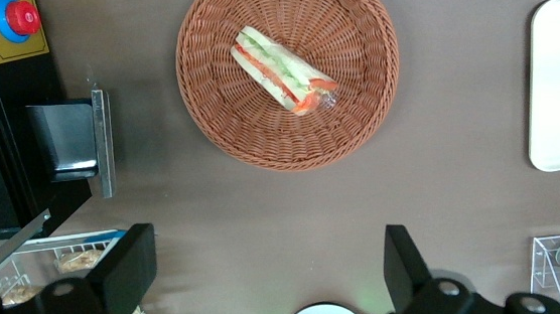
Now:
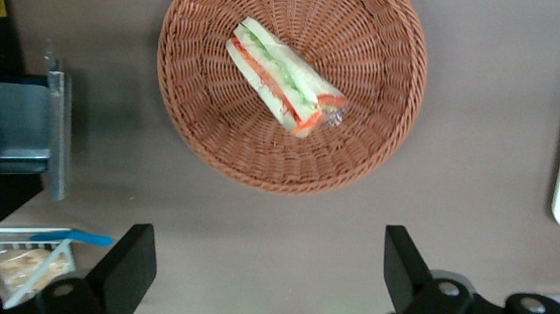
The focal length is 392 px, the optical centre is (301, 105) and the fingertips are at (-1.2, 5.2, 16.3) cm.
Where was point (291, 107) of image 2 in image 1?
[289, 92]
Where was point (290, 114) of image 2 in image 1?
[289, 97]
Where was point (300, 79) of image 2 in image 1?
[294, 68]
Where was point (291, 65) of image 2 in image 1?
[285, 59]
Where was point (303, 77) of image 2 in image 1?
[296, 67]
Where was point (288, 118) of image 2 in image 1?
[288, 100]
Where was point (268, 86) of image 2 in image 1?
[269, 78]
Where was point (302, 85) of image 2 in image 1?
[296, 72]
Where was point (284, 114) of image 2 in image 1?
[284, 98]
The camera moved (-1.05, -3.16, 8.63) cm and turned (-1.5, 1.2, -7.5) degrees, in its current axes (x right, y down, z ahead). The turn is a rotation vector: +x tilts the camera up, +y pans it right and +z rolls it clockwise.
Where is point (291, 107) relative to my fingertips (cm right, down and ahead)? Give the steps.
Match in image 1: (289, 92)
Lens distortion: small
Without the rotation = (289, 92) rotated by (1.5, -1.2, 7.5) degrees = (283, 80)
Disparity in y = 80 - 107 = -27 px
Pixels from centre = 80 - 105 = -25 px
Depth = (focal length · move down - pixels from centre · move ahead) / disparity = (392 · (-3.16) - (-25) · 8.63) / (-27) = (-1238.72 - (-215.75)) / (-27) = -1022.97 / (-27) = 37.9 cm
Right of the camera = (x - centre x) · depth / focal length = (291 - 301) · 37.9 / 392 = -1.0 cm
Down from the camera = (y - centre y) · depth / focal length = (107 - 105) · 37.9 / 392 = 0.2 cm
Offset = (right, down, depth) - fingertips = (-1.0, 0.2, 37.9) - (-1.2, 5.2, 16.3) = (0.2, -5.0, 21.6) cm
Between the fingers? no
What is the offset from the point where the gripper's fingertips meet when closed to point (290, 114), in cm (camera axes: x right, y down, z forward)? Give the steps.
Match in image 1: (289, 97)
Lens distortion: small
Without the rotation = (289, 97) rotated by (1.5, -1.2, 7.5) degrees = (283, 85)
Disparity in y = 85 - 114 = -29 px
Pixels from centre = 85 - 105 = -20 px
Depth = (focal length · move down - pixels from centre · move ahead) / disparity = (392 · (-3.16) - (-20) · 8.63) / (-29) = (-1238.72 - (-172.6)) / (-29) = -1066.12 / (-29) = 36.8 cm
Right of the camera = (x - centre x) · depth / focal length = (290 - 301) · 36.8 / 392 = -1.0 cm
Down from the camera = (y - centre y) · depth / focal length = (114 - 105) · 36.8 / 392 = 0.8 cm
Offset = (right, down, depth) - fingertips = (-1.0, 0.8, 36.8) - (-1.2, 5.2, 16.3) = (0.2, -4.4, 20.5) cm
Between the fingers? no
